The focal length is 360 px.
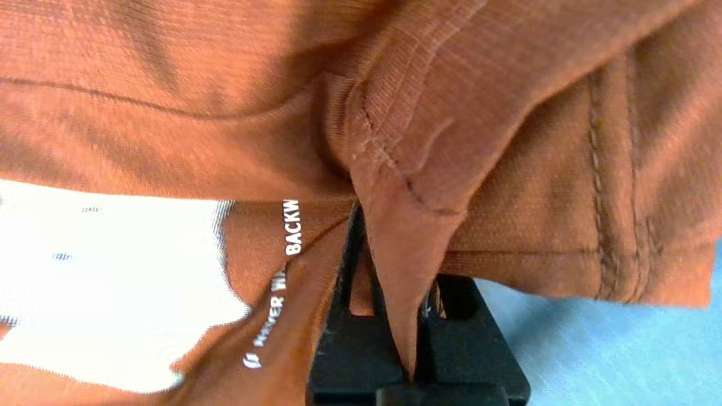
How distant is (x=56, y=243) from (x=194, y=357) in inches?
2.57

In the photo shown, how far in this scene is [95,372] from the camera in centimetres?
14.1

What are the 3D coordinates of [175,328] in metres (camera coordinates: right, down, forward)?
(-0.073, 0.048, 0.140)

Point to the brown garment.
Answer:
(507,112)

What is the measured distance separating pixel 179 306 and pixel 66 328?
0.141 ft

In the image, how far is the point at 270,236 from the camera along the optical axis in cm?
13.1

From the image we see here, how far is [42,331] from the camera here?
13.2 cm

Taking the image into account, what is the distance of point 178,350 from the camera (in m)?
0.142

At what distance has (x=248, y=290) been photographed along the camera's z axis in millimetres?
136

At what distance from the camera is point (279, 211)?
0.426ft

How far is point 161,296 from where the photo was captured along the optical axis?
0.136 metres

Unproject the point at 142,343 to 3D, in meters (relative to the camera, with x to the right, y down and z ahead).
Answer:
(-0.086, 0.054, 0.140)

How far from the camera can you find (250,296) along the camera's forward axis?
0.451ft

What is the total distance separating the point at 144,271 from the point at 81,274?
0.074 feet

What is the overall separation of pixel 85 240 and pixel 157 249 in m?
0.025
